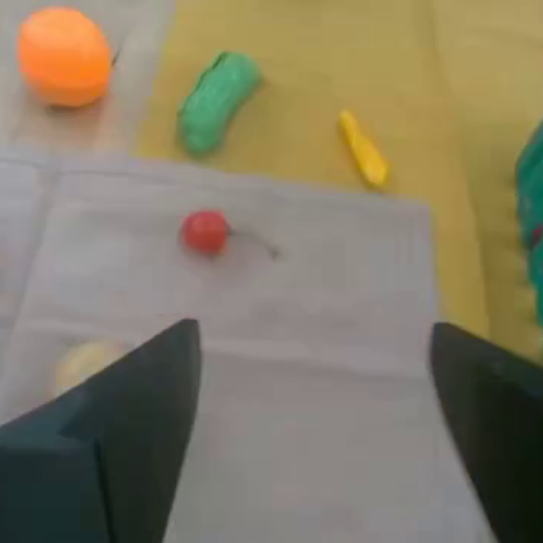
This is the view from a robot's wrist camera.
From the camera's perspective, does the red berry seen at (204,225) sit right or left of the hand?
left
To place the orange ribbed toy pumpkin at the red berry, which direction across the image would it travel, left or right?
right
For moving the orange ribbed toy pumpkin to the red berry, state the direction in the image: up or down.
down
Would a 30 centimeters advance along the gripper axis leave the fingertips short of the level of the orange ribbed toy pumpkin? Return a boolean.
false
